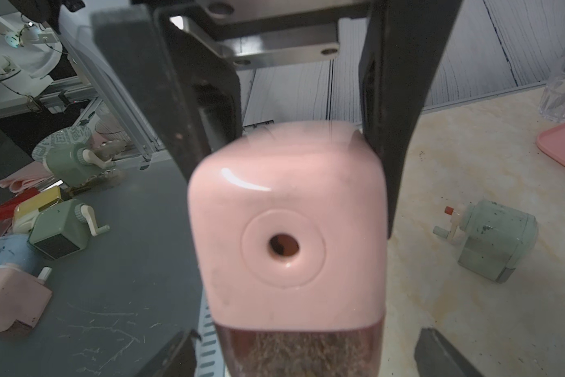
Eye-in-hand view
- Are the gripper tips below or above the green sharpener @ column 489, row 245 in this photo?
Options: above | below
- below
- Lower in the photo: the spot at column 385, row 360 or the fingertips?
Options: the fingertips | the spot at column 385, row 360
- the spot at column 385, row 360
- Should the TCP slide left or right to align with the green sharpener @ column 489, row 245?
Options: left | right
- right
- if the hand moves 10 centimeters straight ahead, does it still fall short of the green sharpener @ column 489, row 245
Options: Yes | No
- Yes
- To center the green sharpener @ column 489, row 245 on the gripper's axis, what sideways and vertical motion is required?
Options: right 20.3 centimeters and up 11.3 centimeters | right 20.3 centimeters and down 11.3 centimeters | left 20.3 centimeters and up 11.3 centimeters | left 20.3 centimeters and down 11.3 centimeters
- right 20.3 centimeters and down 11.3 centimeters
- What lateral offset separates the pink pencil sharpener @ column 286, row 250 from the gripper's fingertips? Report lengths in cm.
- left 0.7 centimeters
